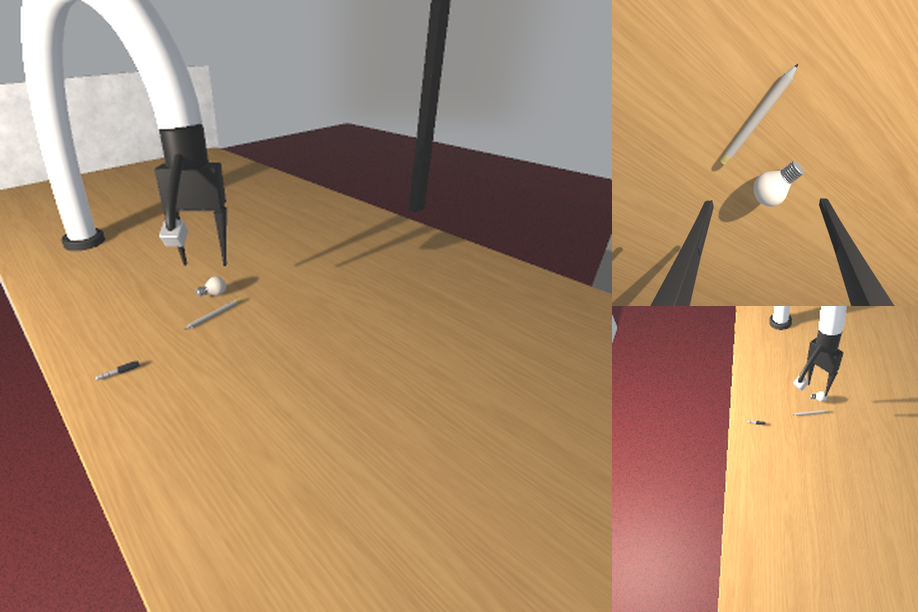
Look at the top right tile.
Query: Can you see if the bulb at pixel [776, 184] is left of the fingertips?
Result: No.
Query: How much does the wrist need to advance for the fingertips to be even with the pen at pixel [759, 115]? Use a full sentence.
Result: The approach depth from the fingertips to the pen at pixel [759, 115] is about 7.9 centimetres.
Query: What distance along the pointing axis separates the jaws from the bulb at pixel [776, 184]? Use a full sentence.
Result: The bulb at pixel [776, 184] lies ahead of the gripper tips, along the gripper axis, by 5.7 centimetres.
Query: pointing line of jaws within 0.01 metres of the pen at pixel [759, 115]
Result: No.
